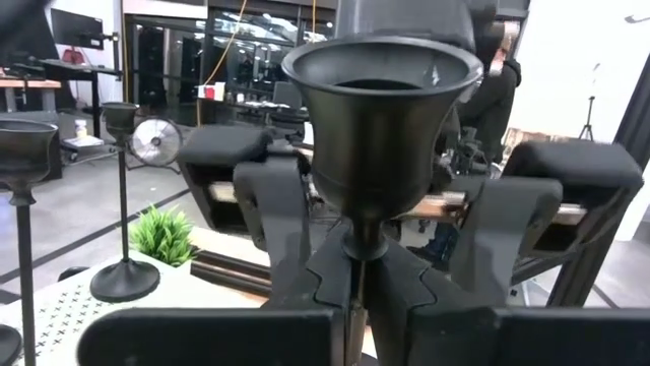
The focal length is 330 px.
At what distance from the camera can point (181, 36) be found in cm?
451.4

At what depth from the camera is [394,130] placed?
0.217 feet

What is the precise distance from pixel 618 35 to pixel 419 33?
183.71 inches

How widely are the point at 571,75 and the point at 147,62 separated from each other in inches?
211.03

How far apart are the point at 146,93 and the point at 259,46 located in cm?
180.5

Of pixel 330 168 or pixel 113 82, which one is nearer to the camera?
pixel 330 168

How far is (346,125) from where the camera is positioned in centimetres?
6.7

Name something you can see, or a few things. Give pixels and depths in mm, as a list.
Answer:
- cup [354, 249]: 86 mm
- black candle stick holder [381, 113]: 64 mm

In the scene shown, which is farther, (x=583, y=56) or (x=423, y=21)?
(x=583, y=56)

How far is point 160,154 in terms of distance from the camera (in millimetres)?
3639

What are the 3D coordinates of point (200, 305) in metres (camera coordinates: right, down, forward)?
(-0.145, 0.135, 0.376)

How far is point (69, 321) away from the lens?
0.322 meters

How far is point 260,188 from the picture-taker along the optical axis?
0.137 meters

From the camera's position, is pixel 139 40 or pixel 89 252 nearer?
pixel 89 252

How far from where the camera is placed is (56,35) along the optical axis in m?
3.234

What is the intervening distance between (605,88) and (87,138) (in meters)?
5.828

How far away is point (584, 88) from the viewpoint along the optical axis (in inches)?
139.44

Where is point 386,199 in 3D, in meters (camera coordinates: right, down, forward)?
(0.014, 0.003, 0.076)
